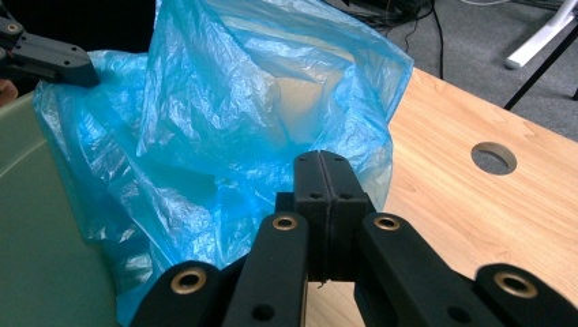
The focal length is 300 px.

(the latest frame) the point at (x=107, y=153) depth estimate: 17.9cm.
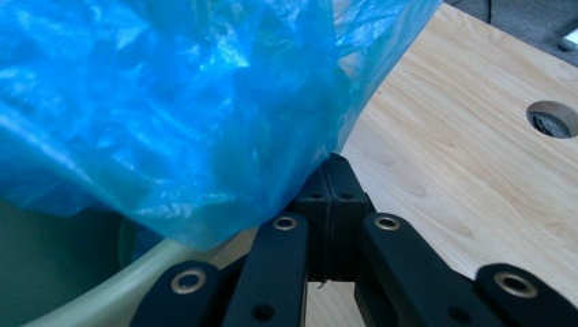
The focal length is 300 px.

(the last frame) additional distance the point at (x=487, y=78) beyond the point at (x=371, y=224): 26.7cm.
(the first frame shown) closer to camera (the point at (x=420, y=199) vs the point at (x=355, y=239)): The point at (x=355, y=239).
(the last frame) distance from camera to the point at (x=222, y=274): 6.2cm.
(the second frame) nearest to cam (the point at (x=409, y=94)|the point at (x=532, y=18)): The point at (x=409, y=94).
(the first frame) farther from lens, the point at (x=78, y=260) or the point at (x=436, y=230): The point at (x=436, y=230).
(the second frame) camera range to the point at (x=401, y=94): 33.8cm.
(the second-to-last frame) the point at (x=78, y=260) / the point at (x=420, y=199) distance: 34.3cm.
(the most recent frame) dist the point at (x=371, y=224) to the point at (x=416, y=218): 21.7cm.
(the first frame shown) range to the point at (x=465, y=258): 29.7cm.
